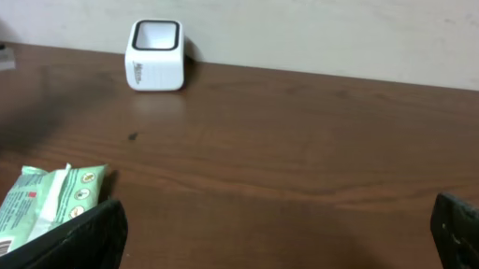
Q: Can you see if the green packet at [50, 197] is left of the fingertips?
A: Yes
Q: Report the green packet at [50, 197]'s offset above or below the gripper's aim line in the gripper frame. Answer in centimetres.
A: Shift 10.6 centimetres down.
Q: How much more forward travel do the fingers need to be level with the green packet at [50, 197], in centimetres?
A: 13.6 centimetres more.
